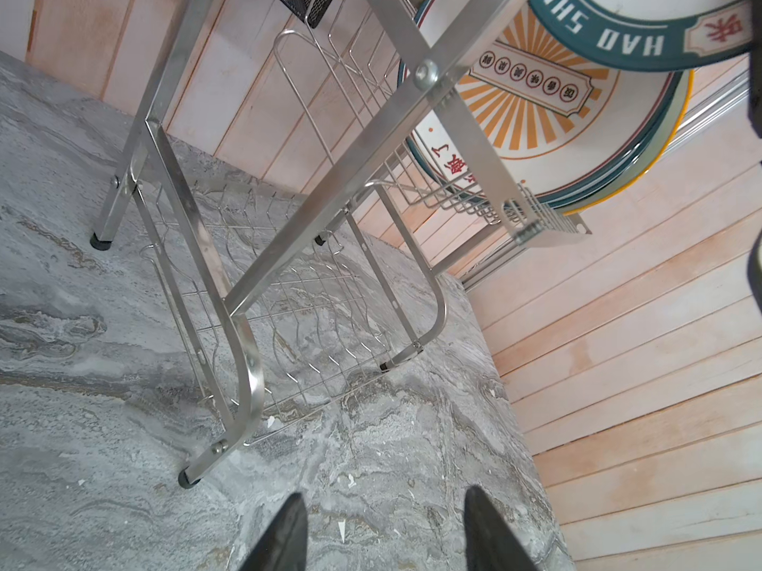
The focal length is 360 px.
(1) Would the steel dish rack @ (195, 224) remain out ahead of the end effector after it moves 400 mm forward?
A. Yes
B. No
Solution: B. No
(2) Specify the displacement of the fingertips to the sunburst plate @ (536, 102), resolved along the gripper's left-right, up-down and forward-back axes.
A. 111 mm left; 92 mm down; 235 mm forward
B. 111 mm right; 92 mm down; 235 mm forward
C. 111 mm right; 92 mm up; 235 mm forward
D. 111 mm left; 92 mm up; 235 mm forward
Solution: C. 111 mm right; 92 mm up; 235 mm forward
(3) how far left or right do the fingers have to go to be in line with the steel dish rack
A. 130 mm right
B. 130 mm left
Solution: B. 130 mm left
